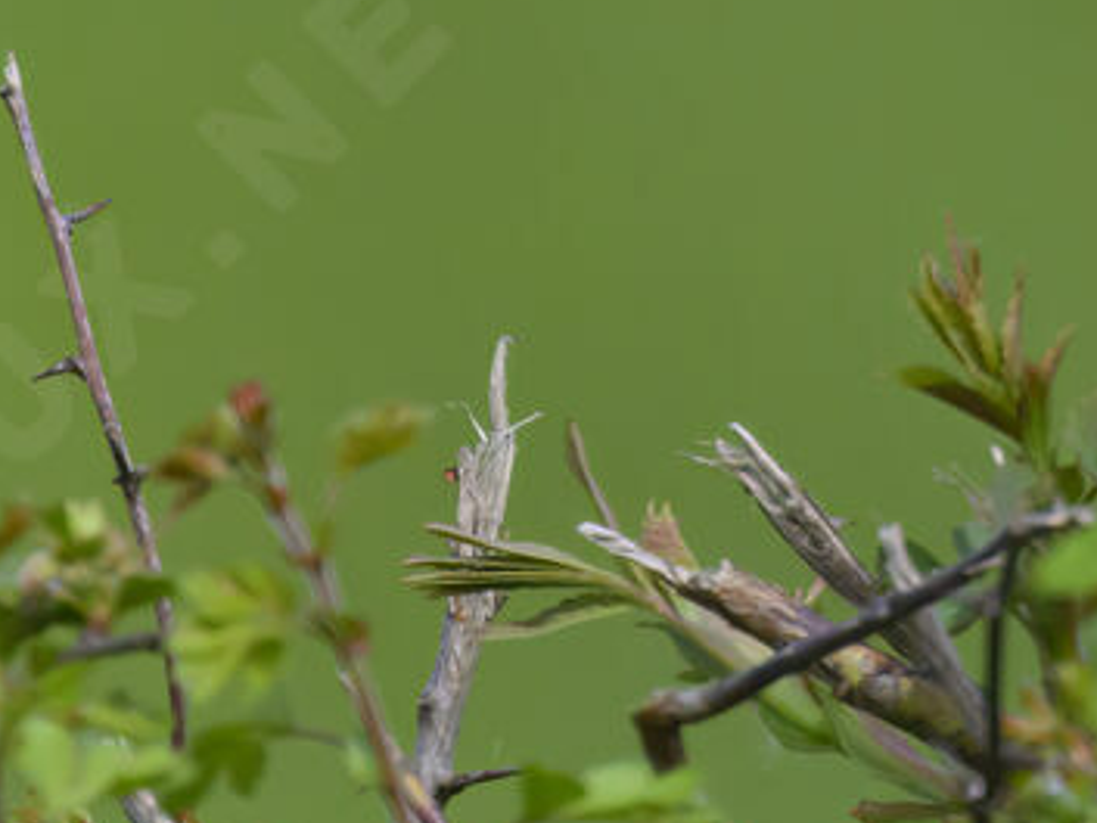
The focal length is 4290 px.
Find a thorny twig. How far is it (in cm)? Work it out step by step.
Location: (100, 395)
Endpoints: (10, 57), (188, 740)
Span in the image = sqrt((188 - 10)**2 + (740 - 57)**2) = 706 px
Physical span ~ 11.2 cm
Depth = focal length * physical span / span in the image = 4290 * 11.2 / 706 = 68.1 cm
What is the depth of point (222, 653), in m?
0.532
